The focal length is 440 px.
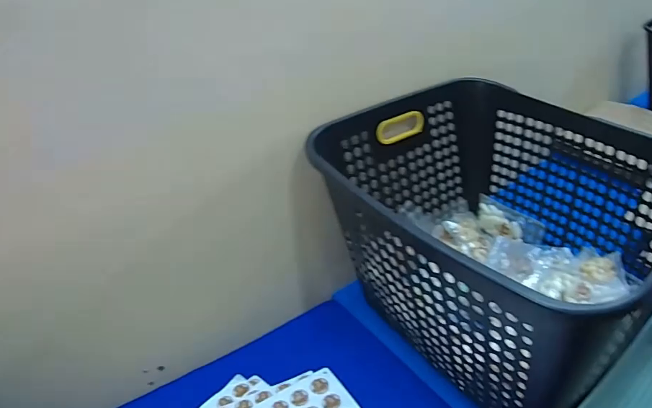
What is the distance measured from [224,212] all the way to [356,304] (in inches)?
11.73

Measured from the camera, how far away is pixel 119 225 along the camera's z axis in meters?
0.643

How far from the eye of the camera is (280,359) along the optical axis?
760 mm

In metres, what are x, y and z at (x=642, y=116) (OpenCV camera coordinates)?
(1.154, -0.314, 1.285)

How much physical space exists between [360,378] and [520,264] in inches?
14.20

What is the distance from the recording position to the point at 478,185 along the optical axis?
89.6 cm

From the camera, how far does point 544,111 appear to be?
0.723 metres

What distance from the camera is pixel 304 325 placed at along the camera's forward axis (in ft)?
2.642

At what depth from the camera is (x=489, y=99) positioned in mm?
809

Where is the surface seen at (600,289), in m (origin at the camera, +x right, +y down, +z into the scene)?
(0.429, 0.135, 0.587)

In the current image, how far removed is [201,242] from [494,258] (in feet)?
1.767

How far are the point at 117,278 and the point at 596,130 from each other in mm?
830

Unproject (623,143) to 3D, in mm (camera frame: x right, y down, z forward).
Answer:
(483, -95, 595)

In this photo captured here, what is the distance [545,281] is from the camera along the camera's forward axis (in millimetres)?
661

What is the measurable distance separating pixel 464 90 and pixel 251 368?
0.660m

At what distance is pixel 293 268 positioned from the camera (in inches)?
31.90

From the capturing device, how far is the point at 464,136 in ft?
2.810
